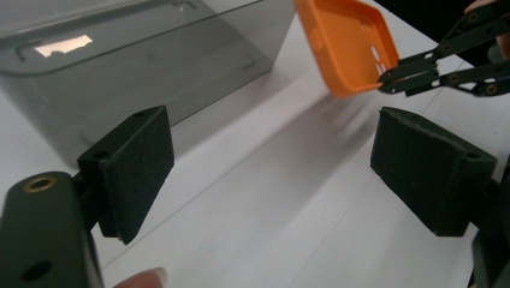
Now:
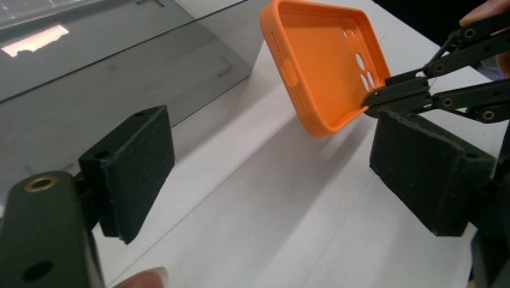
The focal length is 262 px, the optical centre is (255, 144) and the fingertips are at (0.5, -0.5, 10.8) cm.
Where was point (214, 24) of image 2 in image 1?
[240, 24]
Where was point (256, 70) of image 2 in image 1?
[278, 64]
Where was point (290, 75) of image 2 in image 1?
[316, 40]
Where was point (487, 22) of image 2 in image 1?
[488, 7]
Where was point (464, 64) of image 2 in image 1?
[468, 44]
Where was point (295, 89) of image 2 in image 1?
[321, 52]
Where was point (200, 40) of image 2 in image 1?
[227, 37]
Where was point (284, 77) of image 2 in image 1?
[312, 42]
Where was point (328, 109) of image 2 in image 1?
[349, 76]
